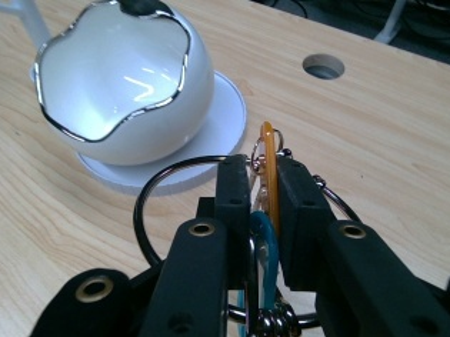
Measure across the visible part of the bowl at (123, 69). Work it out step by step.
Actual span ≈ 12.1 cm
Edge pixels: (63, 140), (191, 26)
Span in pixels = √((191 - 63)² + (140 - 26)²) = 171 px
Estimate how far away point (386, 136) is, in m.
0.30
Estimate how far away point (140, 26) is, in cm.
26.3
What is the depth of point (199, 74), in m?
0.22
